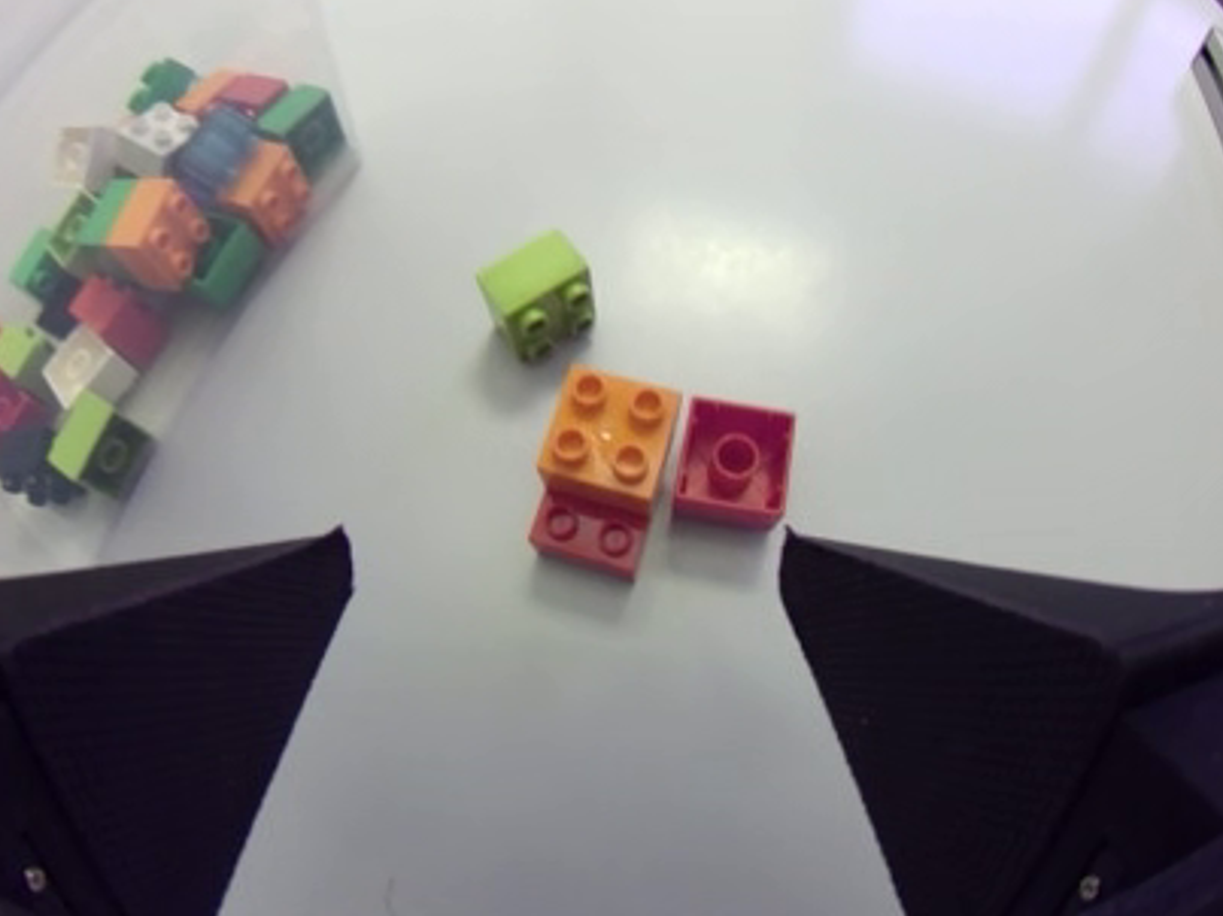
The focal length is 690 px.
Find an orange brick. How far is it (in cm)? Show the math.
Position in the image: (608, 438)
Endpoints: (591, 497), (624, 380)
Apparent size = sqrt((624 - 591)^2 + (497 - 380)^2) = 122 px
Real size ≈ 3.3 cm
Depth = focal length * real size / apparent size = 690 * 3.3 / 122 = 18.7 cm
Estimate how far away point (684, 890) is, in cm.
15.6
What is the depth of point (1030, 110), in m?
0.268
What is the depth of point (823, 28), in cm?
30.1
